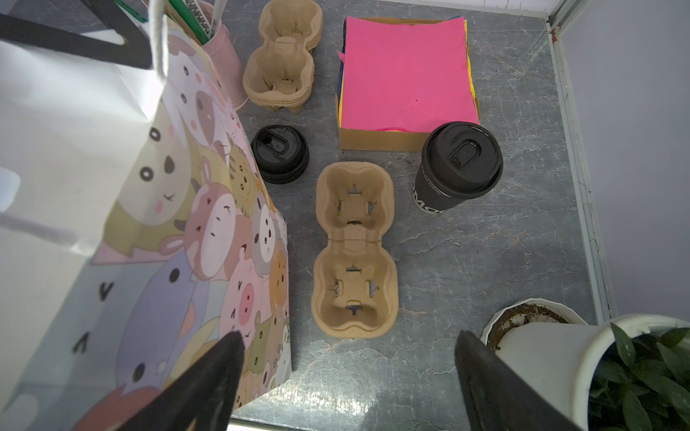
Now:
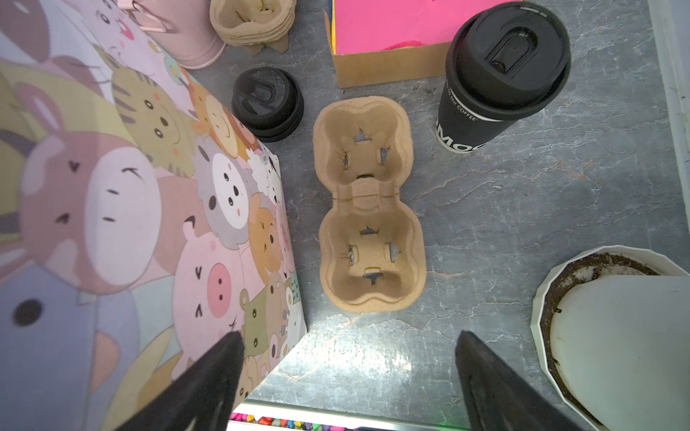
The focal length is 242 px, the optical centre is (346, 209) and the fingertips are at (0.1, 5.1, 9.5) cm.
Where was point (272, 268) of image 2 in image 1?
[278, 303]
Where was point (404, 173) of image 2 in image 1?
[386, 225]
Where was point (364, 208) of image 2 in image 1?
[352, 250]
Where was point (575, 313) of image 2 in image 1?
[510, 350]
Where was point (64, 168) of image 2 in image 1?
[205, 201]
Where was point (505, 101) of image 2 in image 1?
[459, 186]
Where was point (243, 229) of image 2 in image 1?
[268, 263]
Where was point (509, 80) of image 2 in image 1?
[462, 174]
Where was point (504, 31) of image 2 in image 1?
[460, 140]
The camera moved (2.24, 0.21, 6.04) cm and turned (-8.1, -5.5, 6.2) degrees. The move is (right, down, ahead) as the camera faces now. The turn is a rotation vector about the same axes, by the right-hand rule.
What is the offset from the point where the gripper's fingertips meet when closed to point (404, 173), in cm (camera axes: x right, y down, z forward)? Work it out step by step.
Match in image 1: (386, 225)
Lens distortion: small, but non-square pixels can throw off triangulation
Depth by eye ≈ 25.3 cm
Right of the camera ≈ 6.0 cm
Down from the camera ≈ -3.5 cm
From the fingertips = (right, down, depth) - fingertips = (6.0, -3.5, 25.3) - (0.1, 5.1, 9.5) = (5.9, -8.6, 15.8) cm
Is that point where the fingertips would close? no
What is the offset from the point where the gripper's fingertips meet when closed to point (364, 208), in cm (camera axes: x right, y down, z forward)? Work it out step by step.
Match in image 1: (352, 250)
Lens distortion: small, but non-square pixels can throw off triangulation
Depth by eye ≈ 25.1 cm
Right of the camera = (x - centre x) × depth / focal length = (364 - 346) × 25.1 / 242 = 1.9 cm
Down from the camera = (y - centre y) × depth / focal length = (208 - 209) × 25.1 / 242 = -0.1 cm
From the fingertips = (right, down, depth) - fingertips = (1.9, -0.1, 25.1) - (0.1, 5.1, 9.5) = (1.8, -5.2, 15.6) cm
Is that point where the fingertips would close? no
